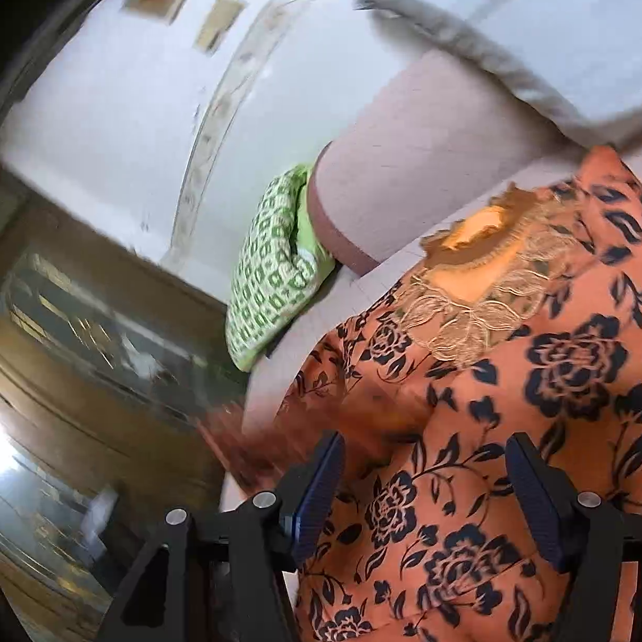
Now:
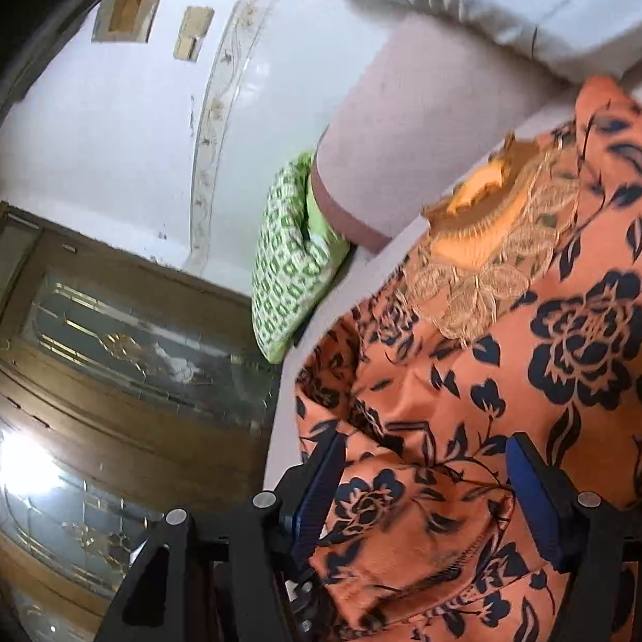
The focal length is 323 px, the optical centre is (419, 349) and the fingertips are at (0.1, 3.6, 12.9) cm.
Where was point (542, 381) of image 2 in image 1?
[535, 399]
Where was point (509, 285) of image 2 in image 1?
[502, 319]
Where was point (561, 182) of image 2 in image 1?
[556, 234]
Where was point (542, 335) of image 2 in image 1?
[535, 361]
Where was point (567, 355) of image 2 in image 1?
[557, 378]
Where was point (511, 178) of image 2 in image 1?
[509, 223]
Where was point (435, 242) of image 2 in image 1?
[431, 273]
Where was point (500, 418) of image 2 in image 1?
[495, 429]
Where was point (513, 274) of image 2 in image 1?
[505, 310]
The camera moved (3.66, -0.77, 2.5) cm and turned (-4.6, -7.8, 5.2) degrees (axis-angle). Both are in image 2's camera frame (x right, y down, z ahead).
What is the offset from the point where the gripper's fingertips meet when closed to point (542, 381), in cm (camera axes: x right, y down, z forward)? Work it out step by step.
Match in image 1: (535, 399)
Lens distortion: small
Corrected for the turn = (535, 399) rotated by (4.6, 7.8, -5.2) degrees = (589, 362)
Disparity in x = 589 - 542 = 47 px
Pixels from centre = 589 - 419 = 170 px
Depth = (focal length * move right - pixels from centre * move ahead) / disparity = (323 * 3.66 - 170 * 2.5) / 47 = (1182.18 - 425) / 47 = 757.18 / 47 = 16.1 cm
Right of the camera ≈ 6.5 cm
Down from the camera ≈ 1.7 cm
From the fingertips = (right, down, depth) - fingertips = (6.5, 1.7, 16.1) - (0.1, 3.6, 12.9) = (6.4, -1.9, 3.2) cm
Would the fingertips close on that exact spot? no
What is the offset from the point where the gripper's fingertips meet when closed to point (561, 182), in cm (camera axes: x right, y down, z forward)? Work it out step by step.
Match in image 1: (556, 234)
Lens distortion: too large to triangulate
Estimated depth ≈ 20.7 cm
Right of the camera ≈ 10.9 cm
Down from the camera ≈ -12.9 cm
From the fingertips = (right, down, depth) - fingertips = (10.9, -12.9, 20.7) - (0.1, 3.6, 12.9) = (10.8, -16.5, 7.8) cm
Would the fingertips close on that exact spot? no
